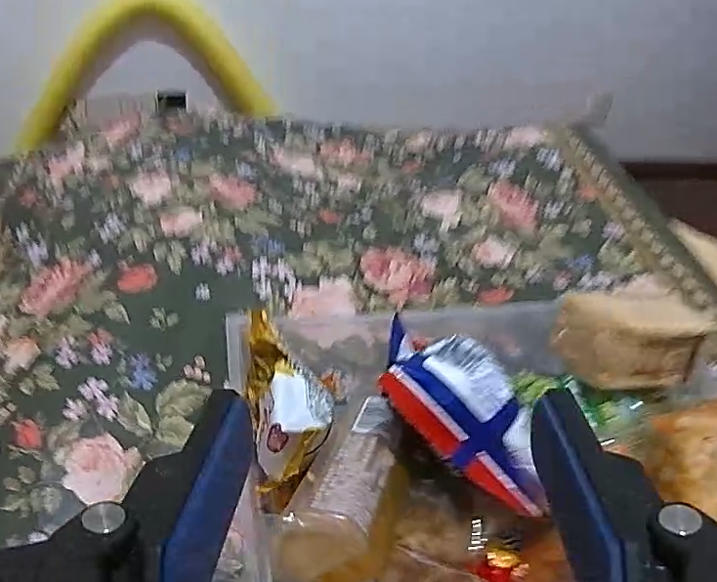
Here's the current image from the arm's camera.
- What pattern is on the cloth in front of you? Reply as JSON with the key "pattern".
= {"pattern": "floral"}
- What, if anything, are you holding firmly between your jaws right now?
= Nothing; the jaws are open.
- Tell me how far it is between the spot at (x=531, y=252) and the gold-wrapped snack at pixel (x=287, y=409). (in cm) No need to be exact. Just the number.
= 33
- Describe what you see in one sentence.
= My gripper's two open jaws are over a clear plastic bin of packaged snacks, which sits by a dark floral-patterned cloth with a yellow curved tube behind it.
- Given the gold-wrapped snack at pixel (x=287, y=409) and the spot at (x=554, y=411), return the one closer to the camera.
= spot at (x=554, y=411)
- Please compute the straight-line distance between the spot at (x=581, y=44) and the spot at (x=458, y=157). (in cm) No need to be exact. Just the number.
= 112
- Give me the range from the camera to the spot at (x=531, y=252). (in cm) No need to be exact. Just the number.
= 50
